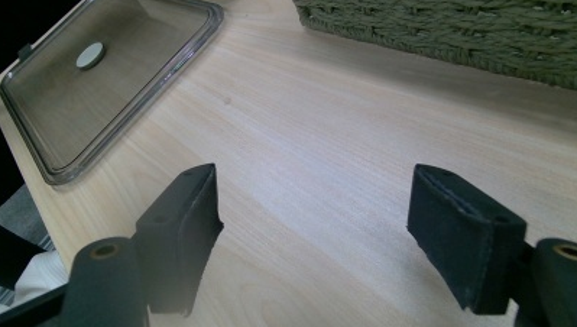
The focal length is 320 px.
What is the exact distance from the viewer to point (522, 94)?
143 millimetres

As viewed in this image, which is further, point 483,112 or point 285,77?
point 285,77

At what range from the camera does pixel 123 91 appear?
277 millimetres

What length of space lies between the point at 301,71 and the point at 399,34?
0.207 ft

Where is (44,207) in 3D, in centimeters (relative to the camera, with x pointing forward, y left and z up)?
(23.8, 18.8, -3.4)

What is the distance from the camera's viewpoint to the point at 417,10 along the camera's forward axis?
0.15m

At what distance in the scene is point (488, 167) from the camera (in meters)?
0.13

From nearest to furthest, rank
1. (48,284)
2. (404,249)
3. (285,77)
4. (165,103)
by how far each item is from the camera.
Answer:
(404,249), (285,77), (165,103), (48,284)

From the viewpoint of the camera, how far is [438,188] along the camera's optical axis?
0.08 m

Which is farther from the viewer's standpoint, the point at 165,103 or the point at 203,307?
the point at 165,103

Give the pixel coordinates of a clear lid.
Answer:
[101, 78]

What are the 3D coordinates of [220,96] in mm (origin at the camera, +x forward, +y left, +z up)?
(225, 49, 48)

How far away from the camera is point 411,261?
5.00 inches

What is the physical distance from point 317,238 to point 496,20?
0.12 metres

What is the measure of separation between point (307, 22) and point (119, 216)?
0.18 meters

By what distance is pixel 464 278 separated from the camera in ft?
0.24

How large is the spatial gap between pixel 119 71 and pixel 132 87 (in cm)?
4.1

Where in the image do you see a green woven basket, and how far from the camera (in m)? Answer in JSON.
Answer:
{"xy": [457, 28], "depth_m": 0.148}

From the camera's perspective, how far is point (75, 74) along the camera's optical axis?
33.3 cm
